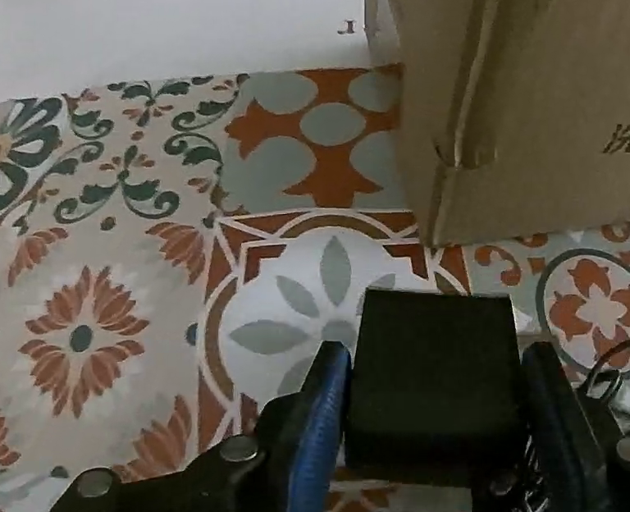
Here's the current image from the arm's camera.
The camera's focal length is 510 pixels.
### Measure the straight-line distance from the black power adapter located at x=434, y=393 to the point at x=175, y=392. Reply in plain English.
The segment joining the black power adapter located at x=434, y=393 and the point at x=175, y=392 has a length of 8.6 cm.

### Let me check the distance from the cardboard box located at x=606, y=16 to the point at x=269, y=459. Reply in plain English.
In the real scene, the cardboard box located at x=606, y=16 and the point at x=269, y=459 are separated by 11.6 cm, point to point.

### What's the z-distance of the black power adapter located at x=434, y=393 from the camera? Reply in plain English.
In this image, the depth of the black power adapter located at x=434, y=393 is roughly 10.7 cm.

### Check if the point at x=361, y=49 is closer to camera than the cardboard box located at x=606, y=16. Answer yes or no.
no

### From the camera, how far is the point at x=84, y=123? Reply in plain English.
The depth of the point at x=84, y=123 is 23.2 cm.

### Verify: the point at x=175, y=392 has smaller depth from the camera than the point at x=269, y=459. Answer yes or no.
no

